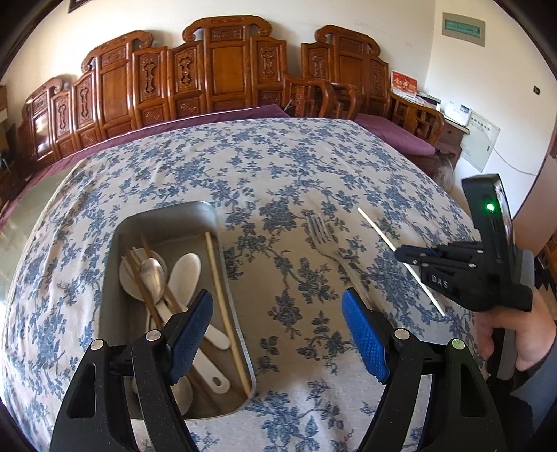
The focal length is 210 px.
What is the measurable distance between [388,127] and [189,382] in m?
1.378

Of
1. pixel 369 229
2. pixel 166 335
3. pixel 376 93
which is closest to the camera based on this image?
pixel 166 335

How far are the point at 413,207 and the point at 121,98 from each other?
58.17 inches

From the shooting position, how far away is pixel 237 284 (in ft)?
0.718

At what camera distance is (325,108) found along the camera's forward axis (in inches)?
27.79

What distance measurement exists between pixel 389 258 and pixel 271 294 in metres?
0.160

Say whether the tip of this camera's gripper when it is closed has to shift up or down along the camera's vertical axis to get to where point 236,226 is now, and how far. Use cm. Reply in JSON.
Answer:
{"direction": "up", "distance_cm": 4.8}

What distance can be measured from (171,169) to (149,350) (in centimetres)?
39.6

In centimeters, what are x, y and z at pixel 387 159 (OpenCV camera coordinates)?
(27.8, -19.6, 46.8)

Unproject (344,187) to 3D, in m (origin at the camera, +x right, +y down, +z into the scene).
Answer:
(0.115, -0.085, 0.355)

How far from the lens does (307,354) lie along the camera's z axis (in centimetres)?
17.2

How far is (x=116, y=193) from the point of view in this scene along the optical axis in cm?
32.2

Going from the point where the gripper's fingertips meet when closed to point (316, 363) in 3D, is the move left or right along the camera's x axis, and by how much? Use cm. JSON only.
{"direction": "right", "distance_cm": 3.5}

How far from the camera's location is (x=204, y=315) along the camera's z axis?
3.91 inches

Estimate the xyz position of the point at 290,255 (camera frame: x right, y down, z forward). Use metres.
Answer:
(0.014, 0.021, 0.249)

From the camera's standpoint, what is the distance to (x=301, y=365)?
165mm

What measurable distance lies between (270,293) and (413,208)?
0.303 m

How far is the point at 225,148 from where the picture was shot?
44.1 cm

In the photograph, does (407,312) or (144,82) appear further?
(144,82)

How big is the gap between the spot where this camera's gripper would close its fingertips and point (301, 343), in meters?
0.083

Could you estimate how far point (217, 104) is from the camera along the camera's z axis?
1.030m

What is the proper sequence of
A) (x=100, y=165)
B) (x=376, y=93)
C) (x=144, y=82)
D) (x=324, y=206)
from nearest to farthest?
1. (x=324, y=206)
2. (x=100, y=165)
3. (x=144, y=82)
4. (x=376, y=93)

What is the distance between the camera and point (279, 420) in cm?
12.9

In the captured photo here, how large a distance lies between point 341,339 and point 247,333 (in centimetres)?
9.0

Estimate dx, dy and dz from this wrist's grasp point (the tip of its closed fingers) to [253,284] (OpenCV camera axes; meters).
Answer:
(-0.026, 0.016, 0.089)

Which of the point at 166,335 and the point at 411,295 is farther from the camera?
the point at 411,295

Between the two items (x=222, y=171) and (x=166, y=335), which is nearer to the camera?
(x=166, y=335)
